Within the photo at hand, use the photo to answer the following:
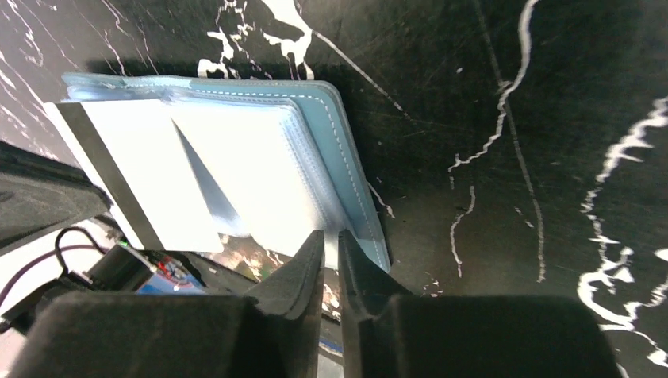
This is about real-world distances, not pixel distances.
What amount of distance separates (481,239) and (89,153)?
0.17m

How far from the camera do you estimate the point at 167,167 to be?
0.15m

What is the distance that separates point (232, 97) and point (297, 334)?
0.08 metres

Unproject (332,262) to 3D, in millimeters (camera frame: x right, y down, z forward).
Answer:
(-1, 36, 167)

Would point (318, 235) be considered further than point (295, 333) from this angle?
Yes

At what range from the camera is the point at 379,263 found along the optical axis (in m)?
0.15

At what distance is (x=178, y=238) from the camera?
0.595 feet

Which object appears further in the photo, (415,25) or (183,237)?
(183,237)

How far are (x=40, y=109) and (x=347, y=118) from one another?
10.53 inches

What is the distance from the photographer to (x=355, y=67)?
92mm

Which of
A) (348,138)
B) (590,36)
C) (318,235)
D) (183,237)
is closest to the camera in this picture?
(590,36)

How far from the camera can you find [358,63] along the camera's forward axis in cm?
9.1

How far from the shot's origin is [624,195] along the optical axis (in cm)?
8.1

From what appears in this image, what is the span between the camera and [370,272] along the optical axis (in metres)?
0.09

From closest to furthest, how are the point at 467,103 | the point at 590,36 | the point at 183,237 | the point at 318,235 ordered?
the point at 590,36 → the point at 467,103 → the point at 318,235 → the point at 183,237

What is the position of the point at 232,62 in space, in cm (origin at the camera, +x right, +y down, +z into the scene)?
(-3.4, -4.2, 11.4)

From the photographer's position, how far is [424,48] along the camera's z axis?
0.260ft

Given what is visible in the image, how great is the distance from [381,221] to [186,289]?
46.6 cm

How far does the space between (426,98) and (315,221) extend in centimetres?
7.2

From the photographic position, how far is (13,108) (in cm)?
28.3

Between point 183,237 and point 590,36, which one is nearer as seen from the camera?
point 590,36

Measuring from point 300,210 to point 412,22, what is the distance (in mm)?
84

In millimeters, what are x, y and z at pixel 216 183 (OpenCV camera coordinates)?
(-56, -3, 162)
